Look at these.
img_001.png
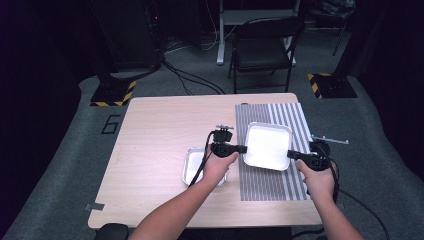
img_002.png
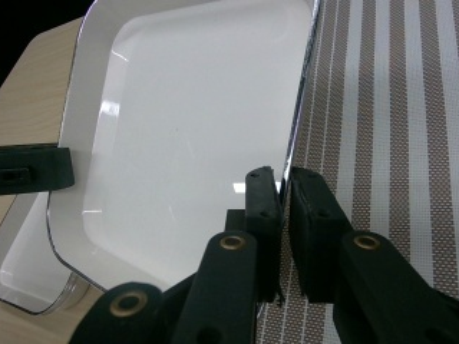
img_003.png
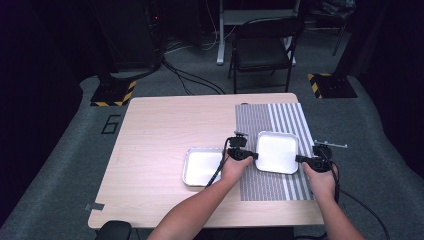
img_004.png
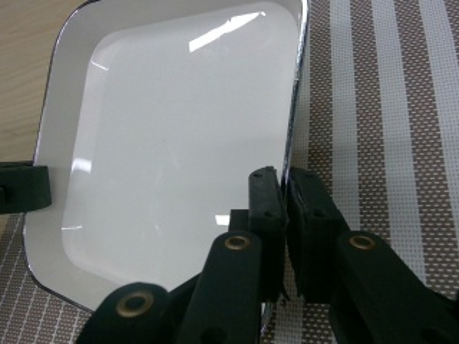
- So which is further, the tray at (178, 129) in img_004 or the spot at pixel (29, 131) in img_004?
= spot at pixel (29, 131) in img_004
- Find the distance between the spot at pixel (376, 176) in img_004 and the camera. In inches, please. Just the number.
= 5.2
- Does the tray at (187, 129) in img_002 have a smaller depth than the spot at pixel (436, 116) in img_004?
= no
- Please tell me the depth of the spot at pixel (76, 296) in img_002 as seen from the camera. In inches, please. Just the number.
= 10.8
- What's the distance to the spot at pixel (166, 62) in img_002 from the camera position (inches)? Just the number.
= 7.4
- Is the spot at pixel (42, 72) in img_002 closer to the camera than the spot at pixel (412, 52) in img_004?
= no
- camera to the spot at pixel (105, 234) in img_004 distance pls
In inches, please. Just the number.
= 6.8
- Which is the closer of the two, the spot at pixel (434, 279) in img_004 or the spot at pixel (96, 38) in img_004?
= spot at pixel (434, 279) in img_004
